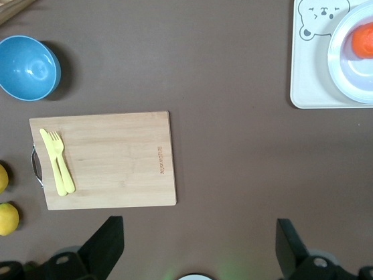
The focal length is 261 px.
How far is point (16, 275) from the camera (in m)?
0.097
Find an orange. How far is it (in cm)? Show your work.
Location: (372, 40)
Endpoints: (371, 22), (371, 58)
Apparent span = 58 - 22 = 36 px
True span: about 7.4 cm
Depth = focal length * true span / apparent span = 261 * 7.4 / 36 = 53.7 cm
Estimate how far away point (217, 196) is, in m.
0.666
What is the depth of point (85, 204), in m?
0.656
